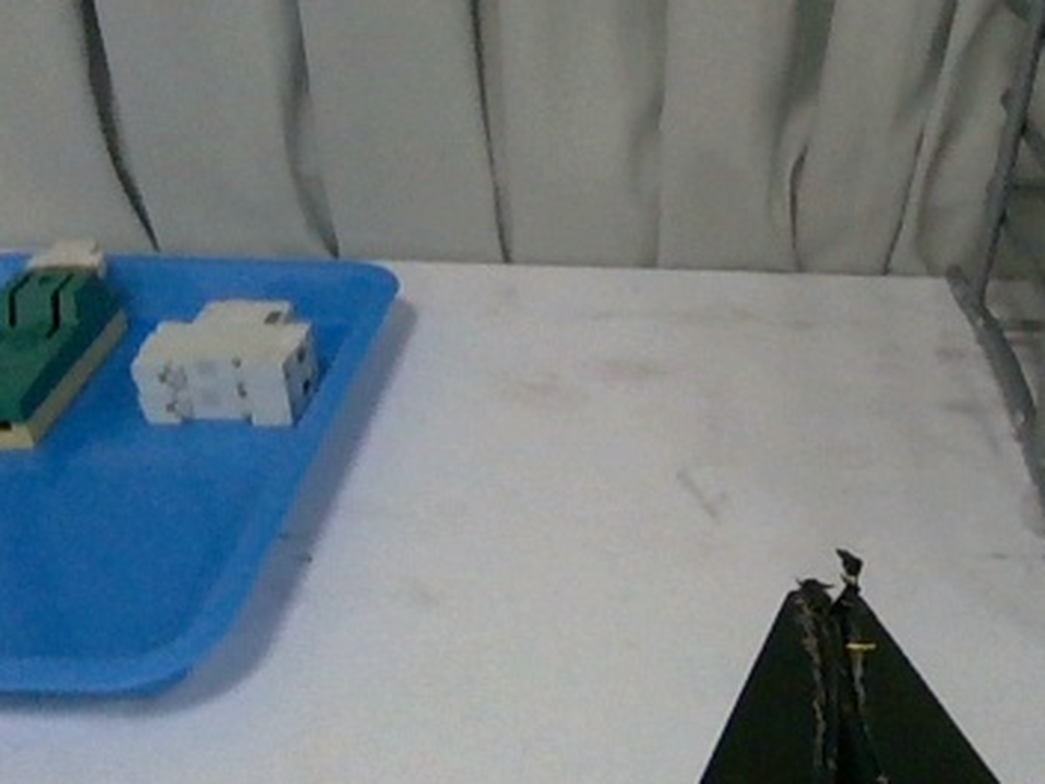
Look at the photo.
In terms of width, is the white block at (230, 363) smaller than 0.1 m? Write 1 for yes and 0 for no.

1

To get to the green-and-cream block at (28, 357), must the white block at (230, 363) move right or left in the picture?

Left.

